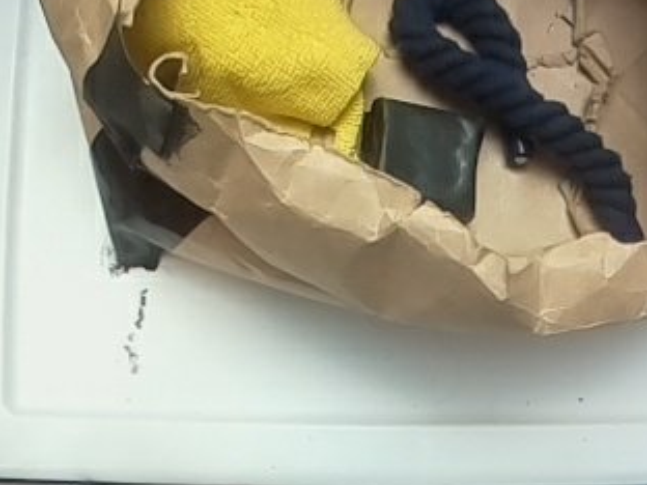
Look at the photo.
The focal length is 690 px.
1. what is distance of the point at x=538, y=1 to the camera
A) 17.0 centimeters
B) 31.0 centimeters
B)
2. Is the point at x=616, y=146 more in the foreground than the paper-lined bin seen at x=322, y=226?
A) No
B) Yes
A)
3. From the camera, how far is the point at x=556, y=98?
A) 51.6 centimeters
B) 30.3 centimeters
B)
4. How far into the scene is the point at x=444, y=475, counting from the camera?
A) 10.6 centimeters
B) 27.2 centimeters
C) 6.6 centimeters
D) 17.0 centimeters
B)
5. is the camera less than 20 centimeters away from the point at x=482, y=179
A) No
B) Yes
A)
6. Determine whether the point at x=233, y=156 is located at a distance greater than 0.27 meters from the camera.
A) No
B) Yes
A)
